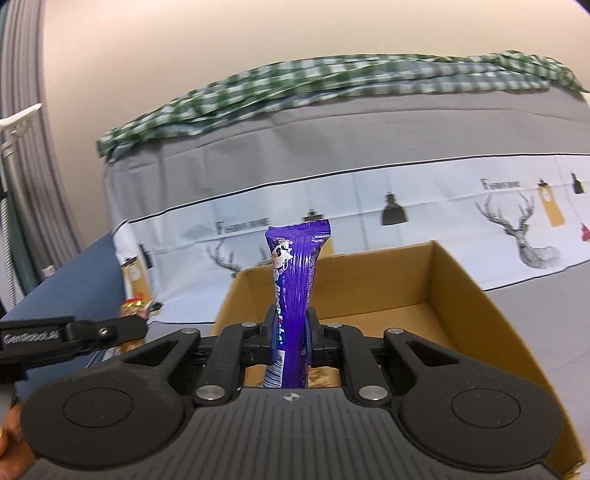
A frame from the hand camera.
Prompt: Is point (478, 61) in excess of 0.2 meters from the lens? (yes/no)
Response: yes

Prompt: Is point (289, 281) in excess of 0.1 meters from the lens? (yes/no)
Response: yes

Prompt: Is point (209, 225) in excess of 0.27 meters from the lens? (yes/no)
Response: yes

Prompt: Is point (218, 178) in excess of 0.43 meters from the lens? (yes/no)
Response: yes

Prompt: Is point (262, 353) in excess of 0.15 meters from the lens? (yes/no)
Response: no

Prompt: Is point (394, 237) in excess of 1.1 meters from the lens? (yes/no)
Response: no

